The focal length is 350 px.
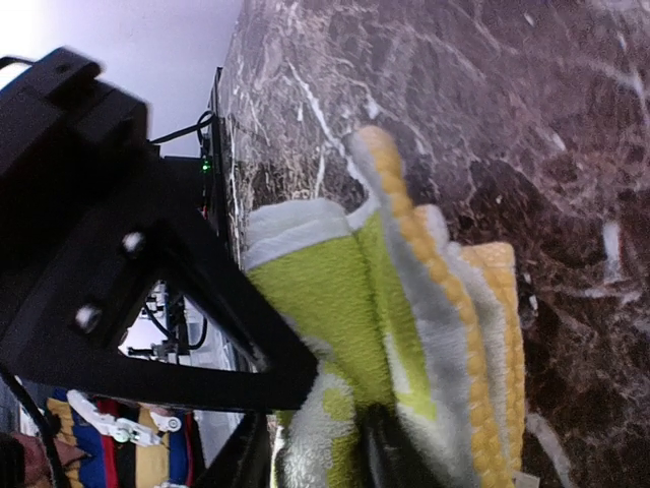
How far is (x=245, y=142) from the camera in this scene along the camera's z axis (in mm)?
292

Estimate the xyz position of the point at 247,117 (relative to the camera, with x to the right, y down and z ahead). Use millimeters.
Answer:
(-60, -112, 289)

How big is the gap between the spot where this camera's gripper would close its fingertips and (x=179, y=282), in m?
0.060

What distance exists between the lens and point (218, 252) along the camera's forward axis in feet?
0.289

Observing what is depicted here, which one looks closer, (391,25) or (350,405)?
(350,405)

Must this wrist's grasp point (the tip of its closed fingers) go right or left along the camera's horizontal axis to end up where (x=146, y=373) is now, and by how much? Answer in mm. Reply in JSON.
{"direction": "left", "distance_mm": 38}

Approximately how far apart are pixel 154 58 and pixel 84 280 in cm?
52.9

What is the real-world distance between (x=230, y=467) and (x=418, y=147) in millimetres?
99

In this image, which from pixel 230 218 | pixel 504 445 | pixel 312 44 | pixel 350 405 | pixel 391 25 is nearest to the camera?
pixel 504 445

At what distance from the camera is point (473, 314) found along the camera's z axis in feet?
0.215

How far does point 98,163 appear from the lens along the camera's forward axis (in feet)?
0.215

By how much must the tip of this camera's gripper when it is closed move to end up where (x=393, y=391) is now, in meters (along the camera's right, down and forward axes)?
(0.019, -0.015, -0.013)

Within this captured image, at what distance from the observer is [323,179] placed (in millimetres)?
157

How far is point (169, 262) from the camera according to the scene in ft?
0.327

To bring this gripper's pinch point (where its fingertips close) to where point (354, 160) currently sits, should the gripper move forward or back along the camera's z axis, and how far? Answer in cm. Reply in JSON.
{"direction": "forward", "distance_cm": 3.2}

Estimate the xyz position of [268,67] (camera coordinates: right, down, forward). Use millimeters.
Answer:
(-35, -134, 239)

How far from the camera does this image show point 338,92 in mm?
144

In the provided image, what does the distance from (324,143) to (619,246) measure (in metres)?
0.129

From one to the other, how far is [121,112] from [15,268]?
0.042 meters

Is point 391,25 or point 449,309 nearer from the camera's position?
point 449,309

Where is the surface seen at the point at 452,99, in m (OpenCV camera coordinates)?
(0.038, -0.040, 0.086)

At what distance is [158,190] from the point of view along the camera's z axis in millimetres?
83

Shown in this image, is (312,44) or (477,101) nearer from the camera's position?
(477,101)

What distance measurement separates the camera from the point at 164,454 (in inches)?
31.96

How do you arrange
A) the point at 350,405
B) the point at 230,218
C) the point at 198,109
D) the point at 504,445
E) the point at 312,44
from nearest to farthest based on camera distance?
1. the point at 504,445
2. the point at 350,405
3. the point at 312,44
4. the point at 230,218
5. the point at 198,109

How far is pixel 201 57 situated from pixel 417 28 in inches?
19.33

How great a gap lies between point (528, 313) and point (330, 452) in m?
0.058
